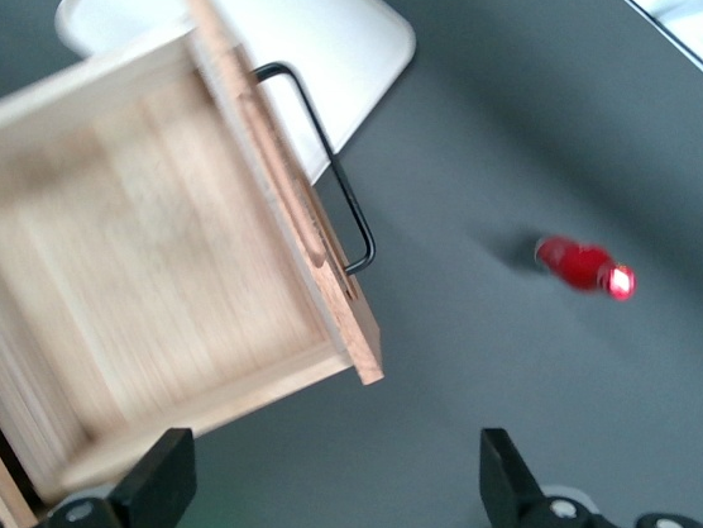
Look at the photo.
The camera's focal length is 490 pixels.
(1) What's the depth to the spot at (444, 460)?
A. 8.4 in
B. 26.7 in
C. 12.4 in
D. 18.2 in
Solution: B
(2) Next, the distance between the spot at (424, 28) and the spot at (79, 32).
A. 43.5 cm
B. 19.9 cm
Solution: A
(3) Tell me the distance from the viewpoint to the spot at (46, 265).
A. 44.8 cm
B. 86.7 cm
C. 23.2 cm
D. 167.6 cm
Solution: A
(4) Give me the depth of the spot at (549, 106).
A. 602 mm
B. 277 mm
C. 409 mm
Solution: A
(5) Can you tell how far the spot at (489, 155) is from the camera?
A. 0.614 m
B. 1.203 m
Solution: A
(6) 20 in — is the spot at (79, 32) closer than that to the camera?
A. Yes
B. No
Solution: B
